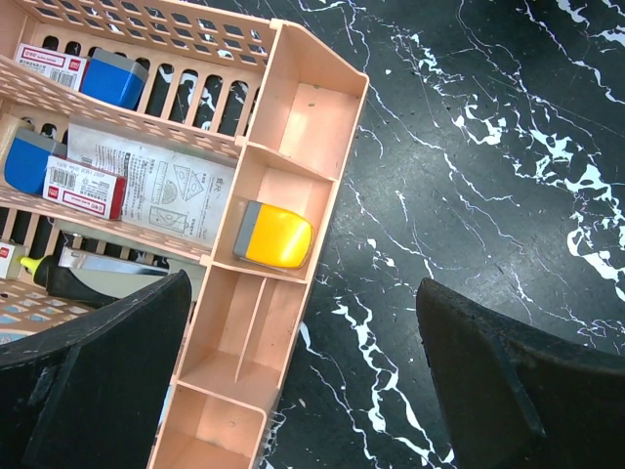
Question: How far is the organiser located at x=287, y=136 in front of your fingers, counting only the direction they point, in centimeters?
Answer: 19.7 cm

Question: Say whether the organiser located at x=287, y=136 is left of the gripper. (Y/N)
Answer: Y

